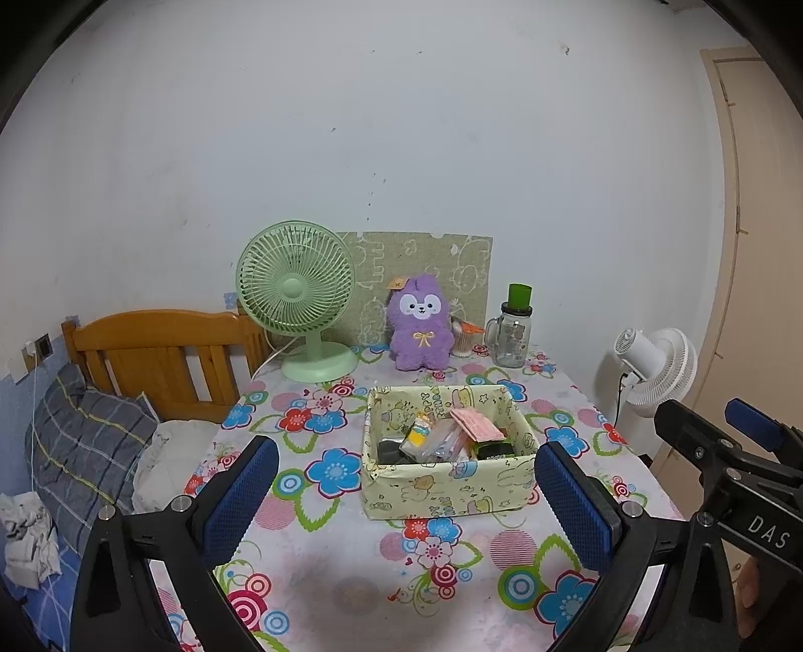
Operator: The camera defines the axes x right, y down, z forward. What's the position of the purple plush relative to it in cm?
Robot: 3.4, -5.5, 65.4
